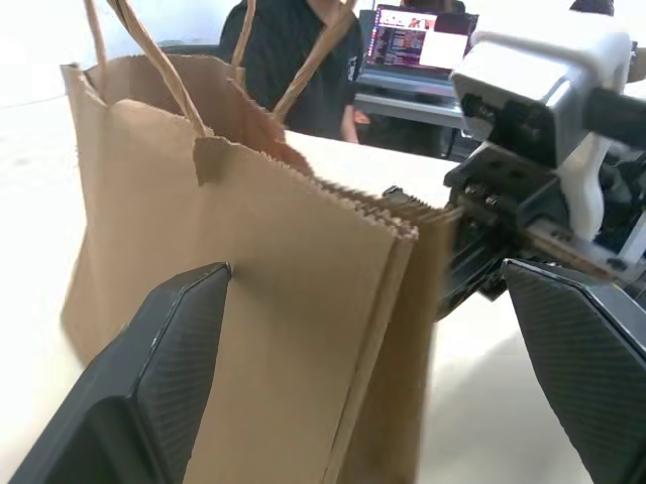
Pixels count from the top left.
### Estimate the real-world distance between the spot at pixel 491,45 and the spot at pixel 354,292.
4.1 inches

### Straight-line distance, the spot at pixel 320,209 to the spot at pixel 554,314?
2.1 inches

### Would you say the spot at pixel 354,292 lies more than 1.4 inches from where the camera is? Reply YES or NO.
YES

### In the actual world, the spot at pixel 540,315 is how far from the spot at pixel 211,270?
2.9 inches

